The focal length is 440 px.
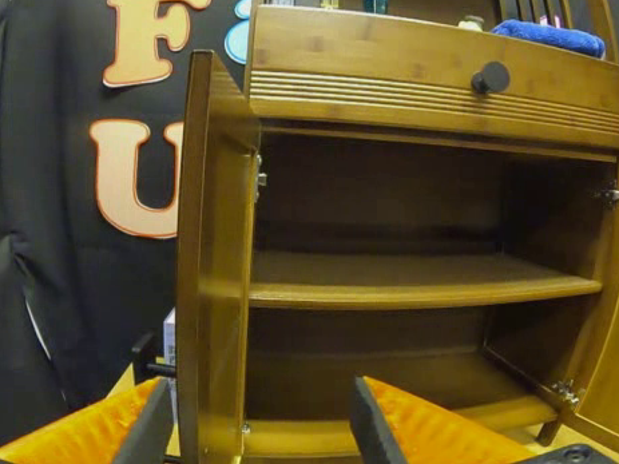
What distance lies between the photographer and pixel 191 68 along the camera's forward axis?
0.187m

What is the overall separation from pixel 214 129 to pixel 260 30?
30.8 cm

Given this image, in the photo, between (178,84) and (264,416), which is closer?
(264,416)

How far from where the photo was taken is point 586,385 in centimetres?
57.4

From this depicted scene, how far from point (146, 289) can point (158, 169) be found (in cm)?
35.9

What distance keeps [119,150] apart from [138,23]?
1.240 feet

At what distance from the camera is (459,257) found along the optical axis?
2.734 feet

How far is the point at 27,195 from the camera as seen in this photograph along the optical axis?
935 mm

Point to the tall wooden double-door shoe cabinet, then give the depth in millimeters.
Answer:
(437, 94), 477 millimeters

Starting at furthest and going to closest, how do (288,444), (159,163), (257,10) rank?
1. (159,163)
2. (288,444)
3. (257,10)

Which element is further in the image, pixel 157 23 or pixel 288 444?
pixel 157 23

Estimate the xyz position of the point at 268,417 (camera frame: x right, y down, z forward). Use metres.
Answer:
(-0.063, 0.369, 0.680)

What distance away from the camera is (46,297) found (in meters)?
1.012

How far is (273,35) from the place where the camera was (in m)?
0.444

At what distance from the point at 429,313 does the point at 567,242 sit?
0.368 metres

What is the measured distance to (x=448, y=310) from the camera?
3.091 feet

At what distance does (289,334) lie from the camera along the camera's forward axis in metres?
0.911

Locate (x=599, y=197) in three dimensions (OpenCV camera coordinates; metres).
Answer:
(0.478, -0.045, 0.586)
